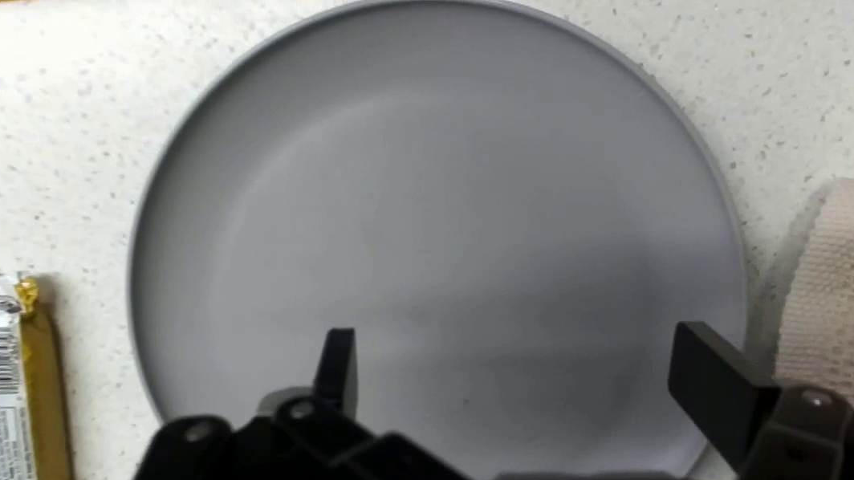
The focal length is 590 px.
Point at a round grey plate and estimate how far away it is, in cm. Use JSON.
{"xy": [447, 160], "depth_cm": 25.2}
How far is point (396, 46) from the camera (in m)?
0.25
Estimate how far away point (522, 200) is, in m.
0.25
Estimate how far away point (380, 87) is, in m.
0.25
